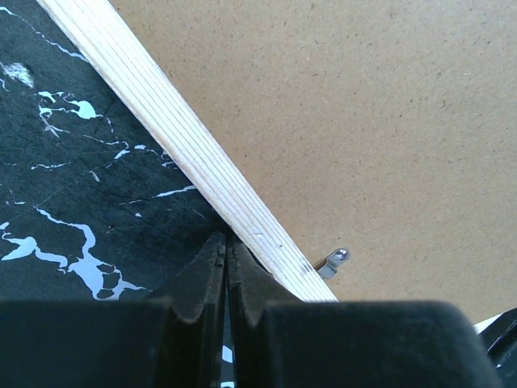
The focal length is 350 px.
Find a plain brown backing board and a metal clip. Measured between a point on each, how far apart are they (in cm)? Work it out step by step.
Plain brown backing board: pixel (388, 109), depth ≈ 14.4 cm
Metal clip: pixel (338, 256), depth ≈ 16.1 cm
Gap across the image ≈ 6.6 cm
Depth gap = 16.1 − 14.4 = 1.7 cm
Total distance = √(gap across the image² + depth gap²) = √(6.6² + 1.7²) = 6.8 cm
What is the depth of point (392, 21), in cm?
13.2
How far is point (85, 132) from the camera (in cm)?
12.2
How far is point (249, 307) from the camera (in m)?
0.07
